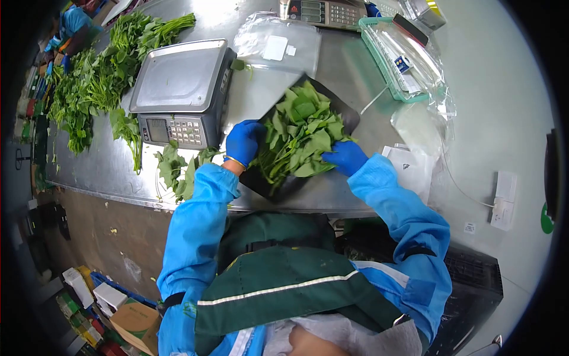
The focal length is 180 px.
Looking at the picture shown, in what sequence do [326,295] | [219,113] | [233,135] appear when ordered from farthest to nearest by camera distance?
[219,113] → [233,135] → [326,295]

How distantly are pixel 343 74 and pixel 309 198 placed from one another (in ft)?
1.531

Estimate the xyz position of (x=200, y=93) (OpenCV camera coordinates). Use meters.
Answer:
(-0.219, -0.222, 0.419)

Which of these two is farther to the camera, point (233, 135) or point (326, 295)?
point (233, 135)

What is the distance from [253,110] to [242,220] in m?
0.321

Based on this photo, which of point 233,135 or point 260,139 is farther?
point 260,139

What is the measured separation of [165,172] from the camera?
1.691 ft

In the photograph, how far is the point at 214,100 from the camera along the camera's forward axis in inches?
17.70

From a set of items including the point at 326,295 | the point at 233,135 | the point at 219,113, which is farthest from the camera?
the point at 219,113

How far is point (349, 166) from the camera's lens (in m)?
0.401

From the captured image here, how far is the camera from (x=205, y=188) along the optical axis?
1.194 feet

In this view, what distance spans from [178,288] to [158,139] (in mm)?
490

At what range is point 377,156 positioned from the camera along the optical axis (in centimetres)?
37.0

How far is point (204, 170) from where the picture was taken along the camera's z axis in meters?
0.344

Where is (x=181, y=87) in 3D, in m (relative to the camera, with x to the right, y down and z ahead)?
(-0.286, -0.250, 0.418)

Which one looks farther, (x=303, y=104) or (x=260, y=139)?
(x=260, y=139)

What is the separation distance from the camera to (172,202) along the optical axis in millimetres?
540

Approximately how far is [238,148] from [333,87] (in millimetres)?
375

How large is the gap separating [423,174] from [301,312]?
2.055ft

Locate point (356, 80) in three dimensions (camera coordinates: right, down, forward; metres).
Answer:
(0.285, -0.363, 0.584)

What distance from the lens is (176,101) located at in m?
0.421

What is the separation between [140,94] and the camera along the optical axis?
0.415 m

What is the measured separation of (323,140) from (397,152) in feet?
1.100
